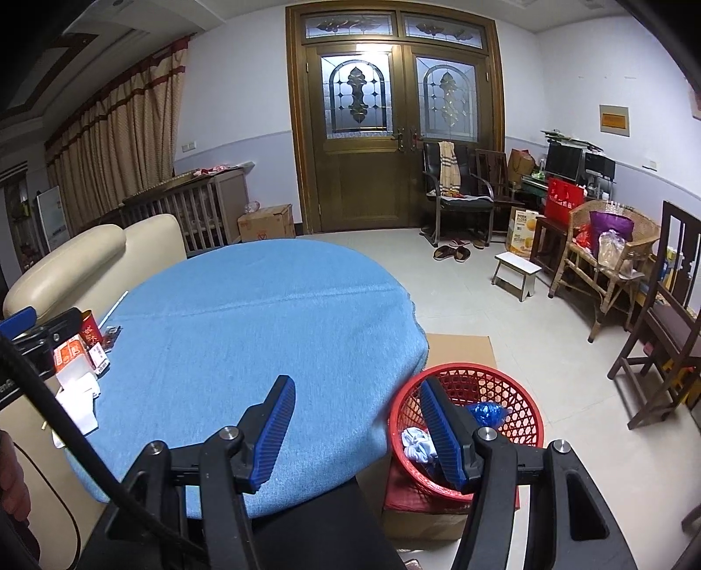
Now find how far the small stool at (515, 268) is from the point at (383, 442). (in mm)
Somewhere around 1625 mm.
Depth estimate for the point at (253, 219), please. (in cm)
Around 223.2 cm.
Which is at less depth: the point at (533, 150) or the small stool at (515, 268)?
That would be the small stool at (515, 268).
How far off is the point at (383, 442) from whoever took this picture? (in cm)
About 31.7 cm.
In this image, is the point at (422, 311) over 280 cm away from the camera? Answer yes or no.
no
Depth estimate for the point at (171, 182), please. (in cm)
Its depth is about 168.3 cm.
